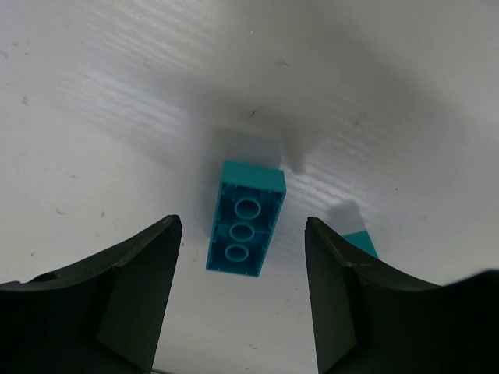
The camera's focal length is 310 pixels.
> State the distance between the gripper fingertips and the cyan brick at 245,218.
0.6 cm in a straight line.
